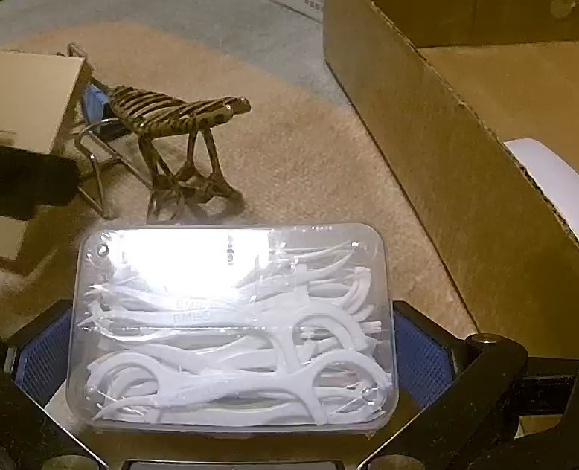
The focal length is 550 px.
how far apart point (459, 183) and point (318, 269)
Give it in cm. 7.3 centimetres
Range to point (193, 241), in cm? 13.0 centimetres
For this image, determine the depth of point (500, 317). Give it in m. 0.163 metres
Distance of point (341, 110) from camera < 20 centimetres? nope
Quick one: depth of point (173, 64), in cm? 32.2 centimetres
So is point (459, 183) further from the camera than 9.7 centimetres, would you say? yep
